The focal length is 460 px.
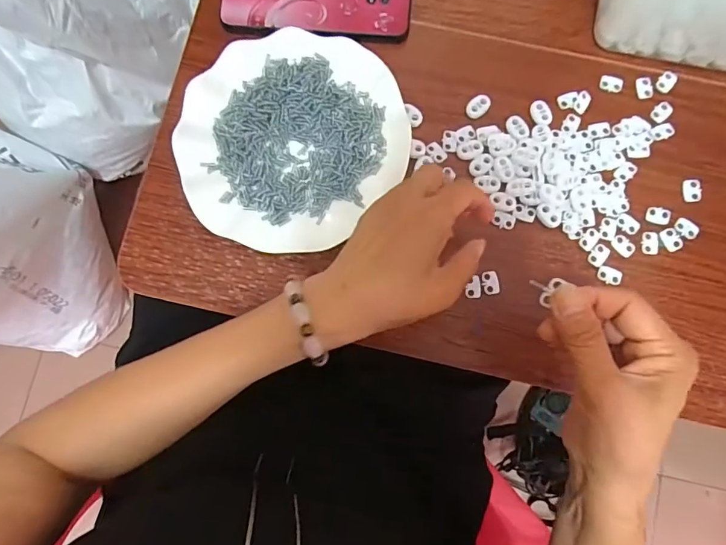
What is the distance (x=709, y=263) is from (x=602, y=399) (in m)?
0.221

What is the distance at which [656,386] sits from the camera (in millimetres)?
243

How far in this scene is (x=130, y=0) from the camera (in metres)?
0.604

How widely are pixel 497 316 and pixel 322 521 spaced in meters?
0.214

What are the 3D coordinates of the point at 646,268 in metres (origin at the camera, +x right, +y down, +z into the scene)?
(0.232, -0.003, 0.374)

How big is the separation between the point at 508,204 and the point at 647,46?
0.186 metres

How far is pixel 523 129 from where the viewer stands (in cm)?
39.1

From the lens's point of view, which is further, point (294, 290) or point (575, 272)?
point (575, 272)

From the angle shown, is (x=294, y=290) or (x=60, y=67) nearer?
(x=294, y=290)

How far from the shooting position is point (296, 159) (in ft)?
1.288

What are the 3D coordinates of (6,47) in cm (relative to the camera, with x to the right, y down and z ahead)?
(-47.7, -30.0, 62.9)

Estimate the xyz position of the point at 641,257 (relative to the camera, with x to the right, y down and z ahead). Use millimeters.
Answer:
(229, -13, 375)

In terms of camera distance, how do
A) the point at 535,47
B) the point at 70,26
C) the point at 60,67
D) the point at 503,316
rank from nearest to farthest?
the point at 503,316 → the point at 535,47 → the point at 70,26 → the point at 60,67

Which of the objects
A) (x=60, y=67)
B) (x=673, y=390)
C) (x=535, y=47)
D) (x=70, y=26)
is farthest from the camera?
(x=60, y=67)

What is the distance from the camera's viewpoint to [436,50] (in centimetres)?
42.0

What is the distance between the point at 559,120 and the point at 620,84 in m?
0.062

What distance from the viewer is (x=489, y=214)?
0.381 m

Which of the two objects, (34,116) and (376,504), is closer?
(376,504)

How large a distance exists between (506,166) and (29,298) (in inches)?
29.20

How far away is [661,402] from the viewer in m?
0.242

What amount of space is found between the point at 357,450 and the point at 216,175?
25.7 centimetres

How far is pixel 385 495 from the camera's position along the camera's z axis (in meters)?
0.388

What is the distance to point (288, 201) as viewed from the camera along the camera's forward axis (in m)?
0.380
